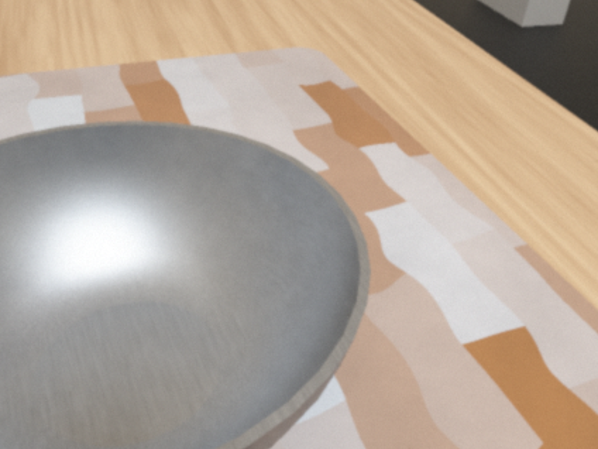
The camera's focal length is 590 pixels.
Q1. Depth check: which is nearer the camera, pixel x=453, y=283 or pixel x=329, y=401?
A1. Of pixel x=453, y=283 and pixel x=329, y=401, the lower depth value goes to pixel x=329, y=401.

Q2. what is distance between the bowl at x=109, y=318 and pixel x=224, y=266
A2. The direct distance between the bowl at x=109, y=318 and pixel x=224, y=266 works out to 4.6cm.

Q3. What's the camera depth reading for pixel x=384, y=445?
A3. The depth at pixel x=384, y=445 is 18.6cm.

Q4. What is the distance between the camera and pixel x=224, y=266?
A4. Measured from the camera, pixel x=224, y=266 is 23.2cm away.

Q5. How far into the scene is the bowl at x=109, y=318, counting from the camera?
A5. In camera coordinates, the bowl at x=109, y=318 has a depth of 22.0cm.

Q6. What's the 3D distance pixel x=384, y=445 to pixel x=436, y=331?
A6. The segment joining pixel x=384, y=445 and pixel x=436, y=331 has a length of 5.6cm.

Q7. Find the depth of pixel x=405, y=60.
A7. The range from the camera to pixel x=405, y=60 is 43.8cm.

